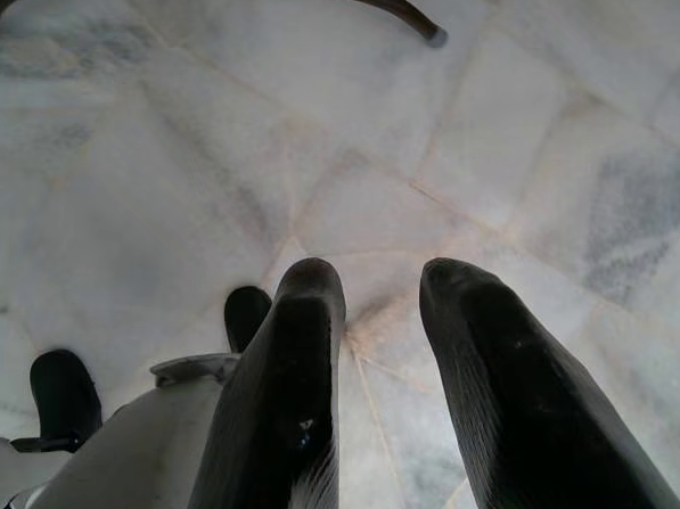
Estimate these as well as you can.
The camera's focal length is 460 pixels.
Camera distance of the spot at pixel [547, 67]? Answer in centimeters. Roughly 68.2 cm from the viewpoint.
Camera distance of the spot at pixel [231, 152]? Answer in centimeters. Roughly 64.1 cm from the viewpoint.
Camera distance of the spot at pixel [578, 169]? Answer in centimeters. Roughly 67.5 cm from the viewpoint.
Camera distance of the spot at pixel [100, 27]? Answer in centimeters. Roughly 63.6 cm from the viewpoint.
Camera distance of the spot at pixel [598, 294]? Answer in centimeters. Roughly 66.9 cm from the viewpoint.
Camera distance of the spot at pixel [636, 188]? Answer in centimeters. Roughly 67.9 cm from the viewpoint.
